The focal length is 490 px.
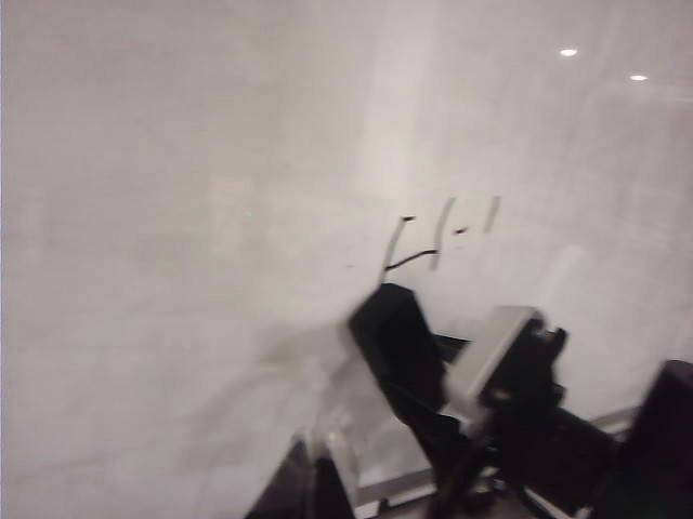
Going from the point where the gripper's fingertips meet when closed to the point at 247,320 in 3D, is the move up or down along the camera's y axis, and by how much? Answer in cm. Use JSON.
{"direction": "up", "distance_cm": 4.6}

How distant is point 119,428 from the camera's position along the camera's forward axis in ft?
1.002

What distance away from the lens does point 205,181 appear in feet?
0.905

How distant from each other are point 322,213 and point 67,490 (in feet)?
0.765

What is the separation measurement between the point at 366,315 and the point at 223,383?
4.32 inches

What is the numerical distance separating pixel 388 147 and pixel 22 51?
0.204 meters

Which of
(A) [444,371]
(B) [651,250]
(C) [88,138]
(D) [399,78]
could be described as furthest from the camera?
(B) [651,250]

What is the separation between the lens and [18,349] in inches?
10.25

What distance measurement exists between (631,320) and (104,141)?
1.908 ft

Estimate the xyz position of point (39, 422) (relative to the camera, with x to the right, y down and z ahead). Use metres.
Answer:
(-0.179, 0.091, 0.279)

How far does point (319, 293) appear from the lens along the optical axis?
34.4 centimetres

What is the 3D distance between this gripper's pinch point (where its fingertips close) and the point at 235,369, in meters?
0.129

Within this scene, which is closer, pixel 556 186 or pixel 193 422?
pixel 193 422

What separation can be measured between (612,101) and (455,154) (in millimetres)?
171

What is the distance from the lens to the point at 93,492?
311mm

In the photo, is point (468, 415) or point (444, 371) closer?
point (468, 415)

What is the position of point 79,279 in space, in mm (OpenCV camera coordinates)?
(-146, 9, 263)

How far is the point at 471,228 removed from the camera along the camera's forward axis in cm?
39.5

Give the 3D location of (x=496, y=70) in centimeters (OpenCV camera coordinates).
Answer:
(10.1, -13.6, 34.9)

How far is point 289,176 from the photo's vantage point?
0.985ft

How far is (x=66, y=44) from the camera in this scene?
0.224m

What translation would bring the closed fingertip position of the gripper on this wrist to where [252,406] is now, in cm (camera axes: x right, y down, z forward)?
(-5.3, 1.8, 13.2)

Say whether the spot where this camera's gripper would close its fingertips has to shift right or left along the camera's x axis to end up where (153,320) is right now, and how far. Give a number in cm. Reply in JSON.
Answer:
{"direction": "left", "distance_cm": 10.0}

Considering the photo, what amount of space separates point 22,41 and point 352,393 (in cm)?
30.8

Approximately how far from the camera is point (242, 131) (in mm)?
276

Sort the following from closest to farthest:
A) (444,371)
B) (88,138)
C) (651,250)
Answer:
(88,138)
(444,371)
(651,250)

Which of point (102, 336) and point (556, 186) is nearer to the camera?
point (102, 336)
